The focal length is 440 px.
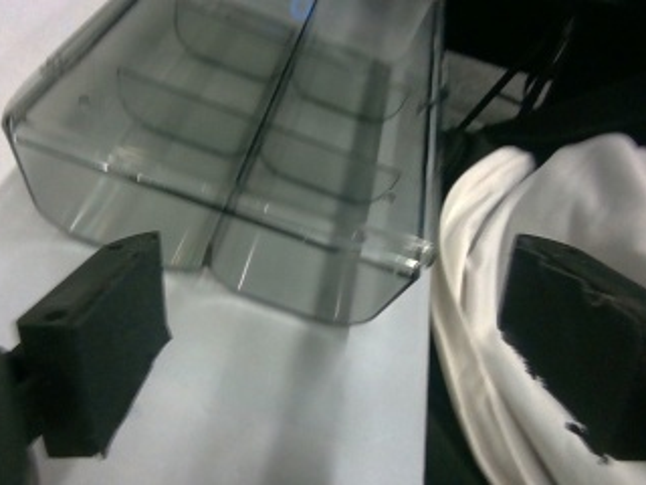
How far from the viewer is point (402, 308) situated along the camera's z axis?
0.177 meters

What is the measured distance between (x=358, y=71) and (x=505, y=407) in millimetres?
194

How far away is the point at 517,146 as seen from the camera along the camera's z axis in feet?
1.203

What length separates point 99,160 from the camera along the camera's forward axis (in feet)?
0.379

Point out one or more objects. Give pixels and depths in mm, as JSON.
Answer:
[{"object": "box", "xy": [249, 160], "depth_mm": 186}]

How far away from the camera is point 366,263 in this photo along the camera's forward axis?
0.126 metres

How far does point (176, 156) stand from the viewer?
18.2 cm

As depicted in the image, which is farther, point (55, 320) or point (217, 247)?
point (217, 247)

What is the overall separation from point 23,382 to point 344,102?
0.206 m

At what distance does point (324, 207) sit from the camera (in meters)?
0.191

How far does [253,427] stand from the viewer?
0.443 ft

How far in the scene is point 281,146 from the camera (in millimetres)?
203

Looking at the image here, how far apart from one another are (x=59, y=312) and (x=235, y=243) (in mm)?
69

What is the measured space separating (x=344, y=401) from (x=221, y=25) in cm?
21.0

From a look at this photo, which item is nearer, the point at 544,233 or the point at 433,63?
the point at 433,63

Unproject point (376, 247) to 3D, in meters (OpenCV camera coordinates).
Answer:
(0.015, 0.001, 0.127)

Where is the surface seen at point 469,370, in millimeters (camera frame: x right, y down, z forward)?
(72, 64, 222)

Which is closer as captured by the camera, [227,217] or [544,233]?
[227,217]
